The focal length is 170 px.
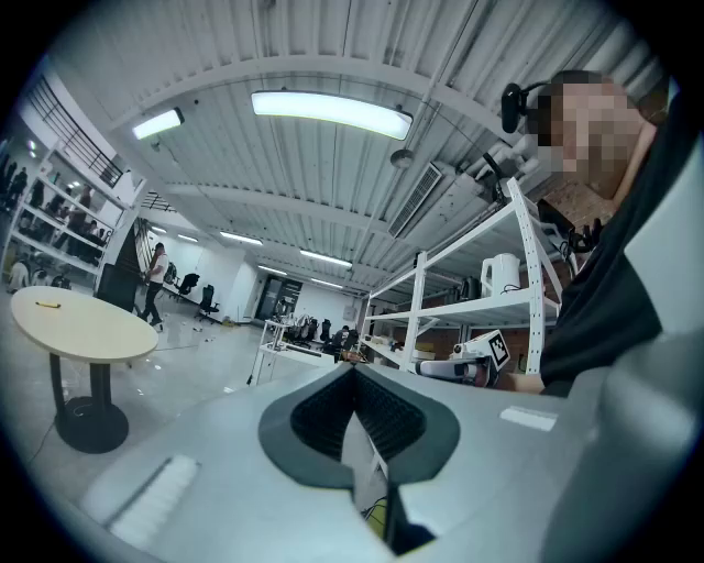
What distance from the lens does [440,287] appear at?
1854 mm

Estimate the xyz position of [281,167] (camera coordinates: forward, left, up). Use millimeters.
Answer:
(1881, 943, 1505)

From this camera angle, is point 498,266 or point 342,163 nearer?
point 498,266

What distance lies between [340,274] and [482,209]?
14.951 feet

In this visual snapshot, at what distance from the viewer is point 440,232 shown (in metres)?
1.977

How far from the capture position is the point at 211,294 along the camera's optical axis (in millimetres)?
4573

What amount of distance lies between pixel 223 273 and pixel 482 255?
6.760 meters

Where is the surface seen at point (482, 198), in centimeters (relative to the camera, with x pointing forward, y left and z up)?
(127.0, -127.1, 79.1)

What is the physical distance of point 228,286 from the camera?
497.1 centimetres

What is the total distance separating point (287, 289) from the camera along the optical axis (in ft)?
18.287

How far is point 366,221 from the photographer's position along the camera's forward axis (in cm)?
253.3

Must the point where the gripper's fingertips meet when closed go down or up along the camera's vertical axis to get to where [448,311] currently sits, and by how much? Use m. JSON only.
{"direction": "down", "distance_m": 0.145}

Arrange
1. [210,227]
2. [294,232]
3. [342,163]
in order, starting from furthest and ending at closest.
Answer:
[210,227] > [294,232] > [342,163]

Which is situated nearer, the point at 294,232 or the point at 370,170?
the point at 370,170

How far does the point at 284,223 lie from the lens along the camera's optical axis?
3349mm

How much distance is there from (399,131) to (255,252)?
18.963 ft

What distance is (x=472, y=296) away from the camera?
0.869m

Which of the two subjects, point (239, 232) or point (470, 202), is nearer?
point (470, 202)

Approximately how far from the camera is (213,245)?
16.713ft

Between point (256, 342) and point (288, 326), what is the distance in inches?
51.08

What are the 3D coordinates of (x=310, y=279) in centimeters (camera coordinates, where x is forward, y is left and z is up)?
(562.8, 140.5, -0.7)

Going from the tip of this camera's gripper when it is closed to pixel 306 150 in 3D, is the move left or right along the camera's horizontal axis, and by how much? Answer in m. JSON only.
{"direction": "left", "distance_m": 0.526}

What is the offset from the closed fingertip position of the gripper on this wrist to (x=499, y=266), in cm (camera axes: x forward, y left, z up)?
(59.4, -77.7, 12.2)

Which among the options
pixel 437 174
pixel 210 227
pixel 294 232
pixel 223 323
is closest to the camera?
pixel 437 174

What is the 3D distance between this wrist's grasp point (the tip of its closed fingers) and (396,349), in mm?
1983

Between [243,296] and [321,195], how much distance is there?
5.192 metres

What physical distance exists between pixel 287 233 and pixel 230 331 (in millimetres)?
3630
